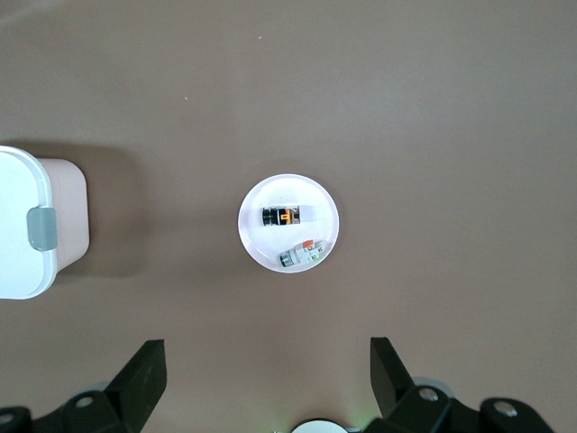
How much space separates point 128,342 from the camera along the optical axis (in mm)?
716

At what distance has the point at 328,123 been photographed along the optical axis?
618mm

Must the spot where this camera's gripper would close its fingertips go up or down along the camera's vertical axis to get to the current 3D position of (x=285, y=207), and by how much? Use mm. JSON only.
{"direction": "up", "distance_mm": 78}

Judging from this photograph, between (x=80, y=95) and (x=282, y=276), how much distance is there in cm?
50.0

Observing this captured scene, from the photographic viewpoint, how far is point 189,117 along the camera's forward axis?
0.629 m

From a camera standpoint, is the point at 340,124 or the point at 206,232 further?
the point at 206,232

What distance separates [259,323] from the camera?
0.693 m

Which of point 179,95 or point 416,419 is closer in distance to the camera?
point 416,419

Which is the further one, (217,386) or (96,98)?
(217,386)

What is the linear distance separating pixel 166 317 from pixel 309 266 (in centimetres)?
31.2

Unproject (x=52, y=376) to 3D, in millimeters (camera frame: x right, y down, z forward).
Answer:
(-509, 340, 740)

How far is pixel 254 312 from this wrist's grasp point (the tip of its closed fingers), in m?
0.545

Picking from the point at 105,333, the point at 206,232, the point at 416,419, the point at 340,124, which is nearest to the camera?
the point at 416,419

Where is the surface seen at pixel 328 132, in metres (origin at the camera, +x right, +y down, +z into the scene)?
(0.068, -0.153, 0.621)

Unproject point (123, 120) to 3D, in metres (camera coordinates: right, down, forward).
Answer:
(-0.306, -0.179, 0.635)

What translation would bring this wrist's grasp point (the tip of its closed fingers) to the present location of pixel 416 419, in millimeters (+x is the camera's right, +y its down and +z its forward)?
(45, -5, -71)

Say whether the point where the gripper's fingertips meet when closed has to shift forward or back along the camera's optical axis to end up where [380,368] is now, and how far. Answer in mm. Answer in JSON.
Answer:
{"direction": "back", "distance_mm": 33}

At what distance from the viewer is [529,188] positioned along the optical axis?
24.44 inches

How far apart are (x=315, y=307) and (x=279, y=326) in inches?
3.24

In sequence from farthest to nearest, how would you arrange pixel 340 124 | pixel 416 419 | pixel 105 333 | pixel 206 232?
1. pixel 105 333
2. pixel 206 232
3. pixel 340 124
4. pixel 416 419

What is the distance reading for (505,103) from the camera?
597 mm

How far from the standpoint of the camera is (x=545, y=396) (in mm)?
693

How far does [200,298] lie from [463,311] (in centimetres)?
51.4

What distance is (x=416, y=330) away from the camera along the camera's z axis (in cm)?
68.1

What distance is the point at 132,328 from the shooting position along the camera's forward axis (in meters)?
0.710

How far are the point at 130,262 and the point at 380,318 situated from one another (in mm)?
502

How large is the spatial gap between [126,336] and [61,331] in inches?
5.46
